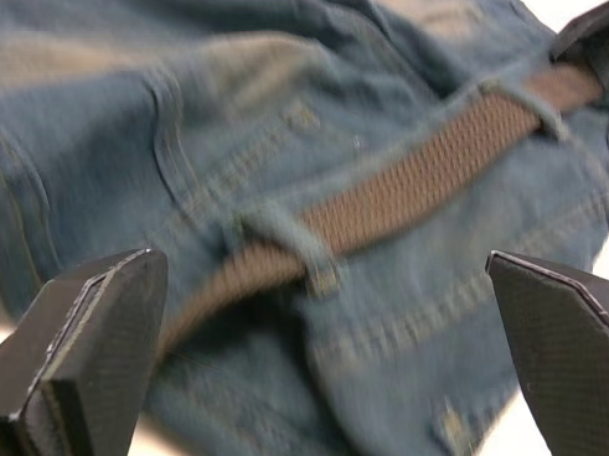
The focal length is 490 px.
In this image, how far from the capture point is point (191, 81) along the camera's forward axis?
21.1 centimetres

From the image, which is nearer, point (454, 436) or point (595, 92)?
point (454, 436)

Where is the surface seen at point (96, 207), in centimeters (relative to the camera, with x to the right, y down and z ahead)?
(-7.2, -0.7, 16.8)

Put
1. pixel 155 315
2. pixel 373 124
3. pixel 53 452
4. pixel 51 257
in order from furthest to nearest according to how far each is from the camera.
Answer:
1. pixel 373 124
2. pixel 51 257
3. pixel 155 315
4. pixel 53 452

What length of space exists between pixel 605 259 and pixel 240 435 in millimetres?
217

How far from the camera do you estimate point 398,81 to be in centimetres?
29.3

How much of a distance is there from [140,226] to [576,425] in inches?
5.96

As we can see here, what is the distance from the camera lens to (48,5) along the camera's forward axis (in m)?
0.246

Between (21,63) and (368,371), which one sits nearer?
(368,371)

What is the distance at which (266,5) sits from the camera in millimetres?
284

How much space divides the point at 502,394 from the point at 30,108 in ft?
0.595

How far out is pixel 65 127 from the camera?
0.151 meters

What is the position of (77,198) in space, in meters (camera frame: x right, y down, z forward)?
(-0.074, -0.009, 0.158)

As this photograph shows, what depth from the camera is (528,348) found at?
0.087m

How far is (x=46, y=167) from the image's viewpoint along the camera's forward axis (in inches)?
5.58

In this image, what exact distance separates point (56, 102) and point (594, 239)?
0.243 metres

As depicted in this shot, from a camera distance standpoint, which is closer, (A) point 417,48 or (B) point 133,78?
(B) point 133,78

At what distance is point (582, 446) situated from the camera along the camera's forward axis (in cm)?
7.2

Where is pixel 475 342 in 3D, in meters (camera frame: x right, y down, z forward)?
(0.065, 0.044, 0.184)

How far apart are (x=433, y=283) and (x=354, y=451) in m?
0.078

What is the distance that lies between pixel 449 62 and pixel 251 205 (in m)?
0.178

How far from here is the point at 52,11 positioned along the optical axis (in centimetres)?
24.5

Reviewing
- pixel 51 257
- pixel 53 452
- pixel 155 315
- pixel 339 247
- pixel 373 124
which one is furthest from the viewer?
pixel 373 124
